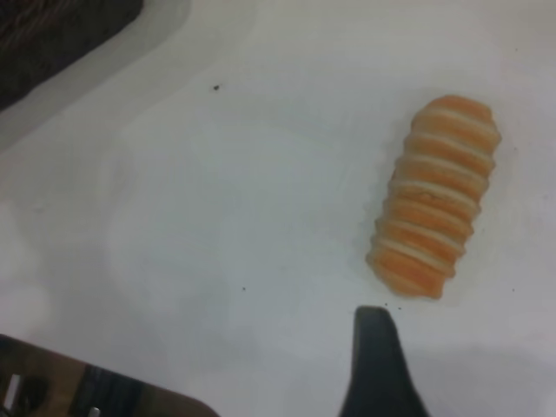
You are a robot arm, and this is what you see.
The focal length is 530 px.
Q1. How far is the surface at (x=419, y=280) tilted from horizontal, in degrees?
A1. 27 degrees

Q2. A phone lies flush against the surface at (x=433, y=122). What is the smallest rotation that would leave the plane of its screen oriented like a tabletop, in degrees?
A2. 19 degrees

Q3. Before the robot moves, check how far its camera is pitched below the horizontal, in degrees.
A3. 71 degrees

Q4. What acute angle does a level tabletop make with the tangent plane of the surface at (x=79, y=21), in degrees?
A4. 86 degrees

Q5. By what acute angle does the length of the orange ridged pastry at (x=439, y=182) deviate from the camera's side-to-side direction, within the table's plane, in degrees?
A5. 69 degrees

